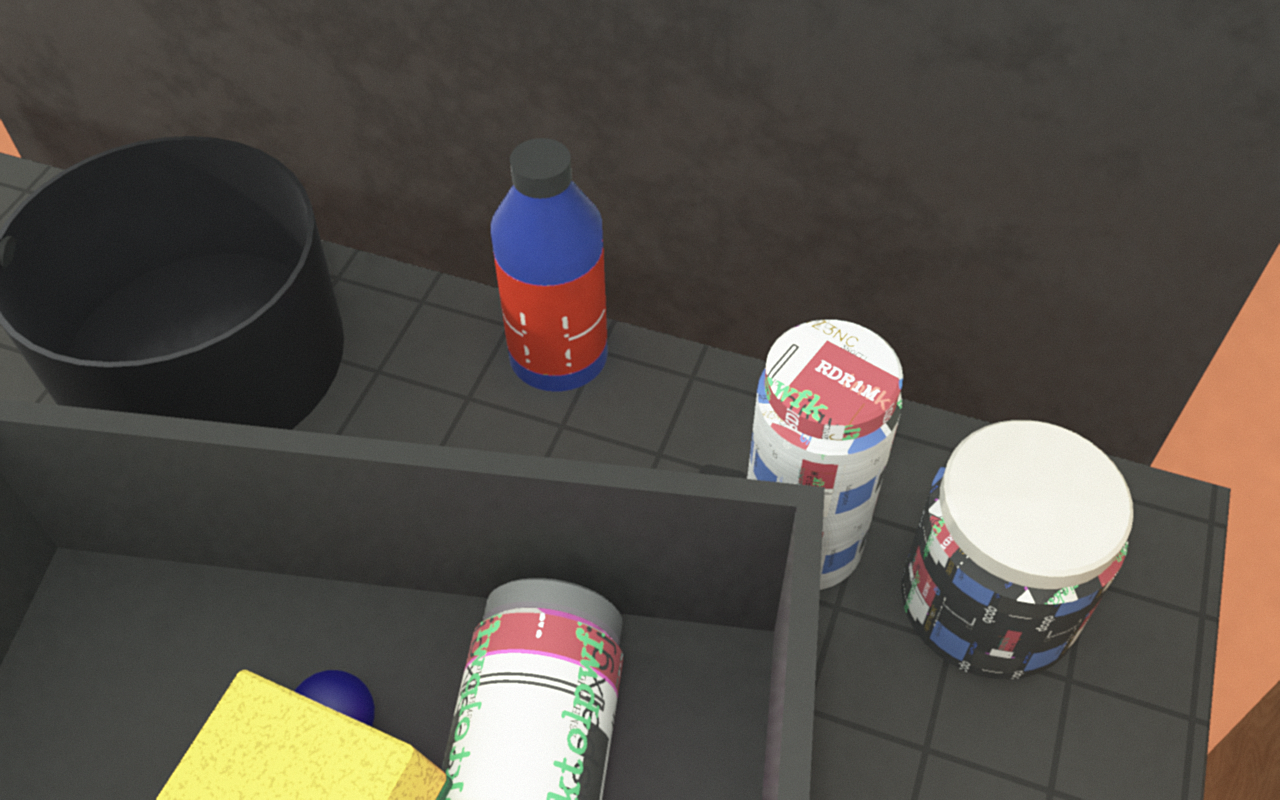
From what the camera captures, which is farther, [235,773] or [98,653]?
[98,653]

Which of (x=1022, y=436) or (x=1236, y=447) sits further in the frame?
(x=1236, y=447)

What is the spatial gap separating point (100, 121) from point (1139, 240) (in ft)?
2.834

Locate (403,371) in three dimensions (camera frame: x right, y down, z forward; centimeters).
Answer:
(-13.9, -1.7, 71.9)

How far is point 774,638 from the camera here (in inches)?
23.77

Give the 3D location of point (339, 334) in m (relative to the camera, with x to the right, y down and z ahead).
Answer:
(-0.176, -0.038, 0.720)

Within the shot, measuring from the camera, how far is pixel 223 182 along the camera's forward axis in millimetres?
725

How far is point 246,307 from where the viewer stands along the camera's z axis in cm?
74.5

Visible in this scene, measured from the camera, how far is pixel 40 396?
2.329 feet

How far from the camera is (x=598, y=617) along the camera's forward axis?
55.5cm

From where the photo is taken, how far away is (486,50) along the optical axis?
33.91 inches

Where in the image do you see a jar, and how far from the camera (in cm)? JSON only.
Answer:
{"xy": [1015, 548], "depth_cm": 52.6}

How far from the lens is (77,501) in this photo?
0.601 meters

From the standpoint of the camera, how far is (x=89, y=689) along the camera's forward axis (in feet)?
1.958

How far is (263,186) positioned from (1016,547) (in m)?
0.465

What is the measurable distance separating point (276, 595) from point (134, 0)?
559 mm

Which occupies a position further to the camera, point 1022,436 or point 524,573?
point 524,573

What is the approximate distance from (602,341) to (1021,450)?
24.9cm
